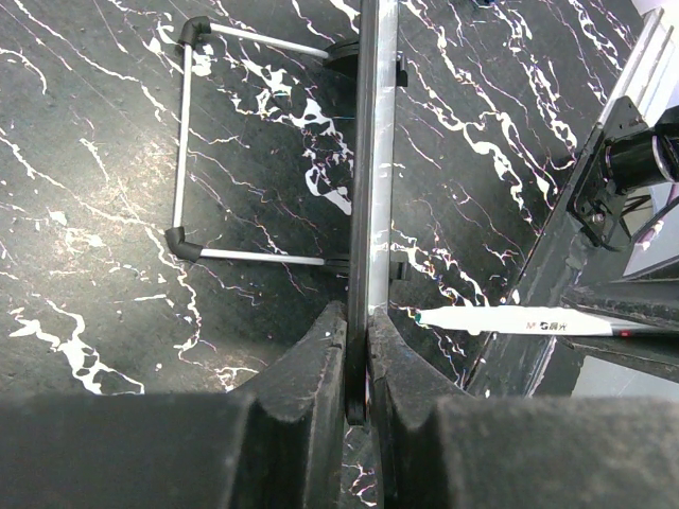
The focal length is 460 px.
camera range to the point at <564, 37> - 51.1 centimeters
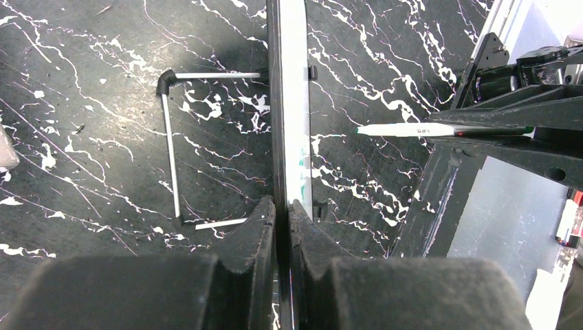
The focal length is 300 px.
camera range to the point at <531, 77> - 41.5 centimeters
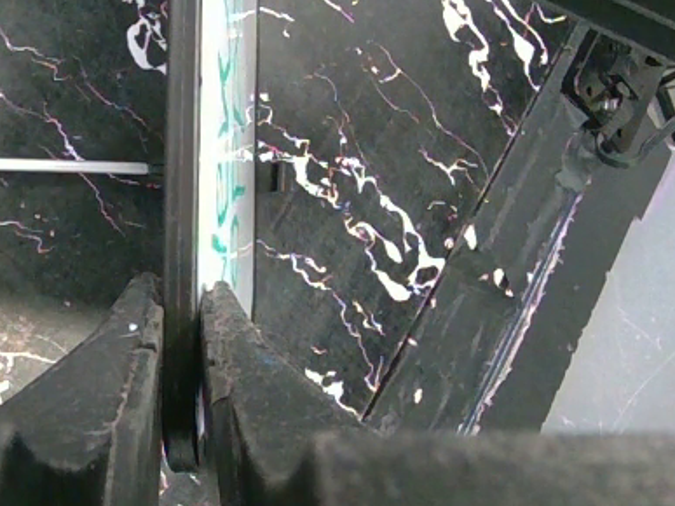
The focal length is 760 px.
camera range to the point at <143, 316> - 11.4 centimeters
